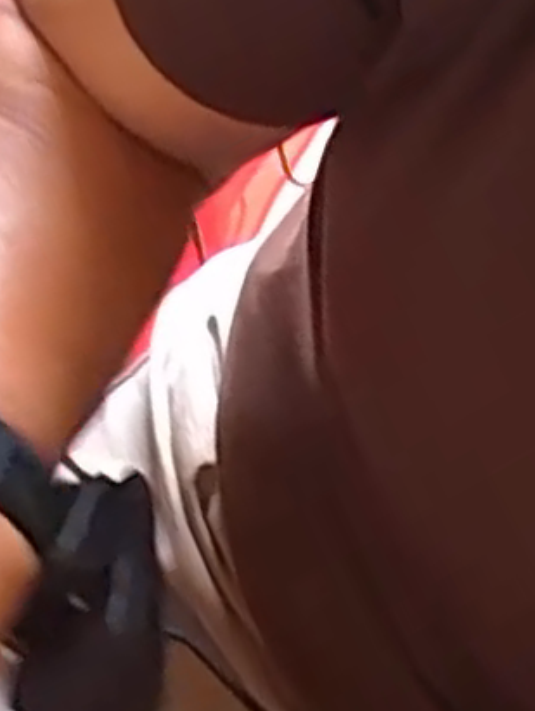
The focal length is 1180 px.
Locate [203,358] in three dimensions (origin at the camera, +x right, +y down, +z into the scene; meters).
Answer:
(-0.026, 0.001, 0.508)

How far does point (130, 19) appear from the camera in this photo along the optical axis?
302 mm

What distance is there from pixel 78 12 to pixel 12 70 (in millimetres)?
28

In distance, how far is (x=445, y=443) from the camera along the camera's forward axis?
0.29m

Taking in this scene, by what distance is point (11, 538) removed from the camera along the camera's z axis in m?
0.28

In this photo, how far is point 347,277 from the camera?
0.977 ft

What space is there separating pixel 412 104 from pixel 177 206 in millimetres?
147

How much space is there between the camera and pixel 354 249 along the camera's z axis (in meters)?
0.29

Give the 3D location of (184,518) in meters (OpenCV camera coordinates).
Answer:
(-0.032, 0.063, 0.486)

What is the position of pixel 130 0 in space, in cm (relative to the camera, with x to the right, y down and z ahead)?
(-3.5, -9.1, 29.9)

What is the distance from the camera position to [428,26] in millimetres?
234

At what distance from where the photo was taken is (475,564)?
30.5 centimetres

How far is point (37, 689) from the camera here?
0.29 m
